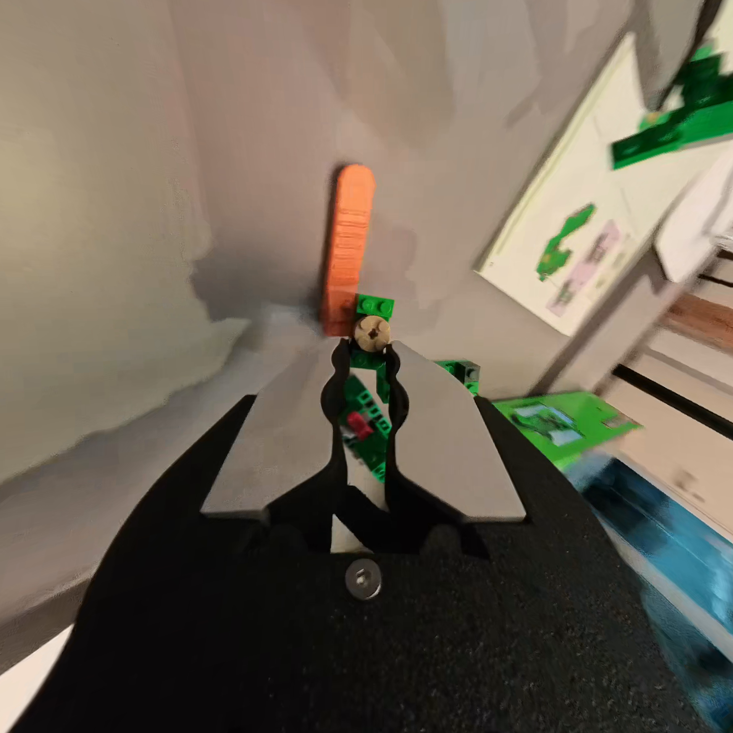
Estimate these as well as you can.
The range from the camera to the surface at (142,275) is 10.8 centimetres.
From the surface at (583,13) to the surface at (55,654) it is 38.7 centimetres.
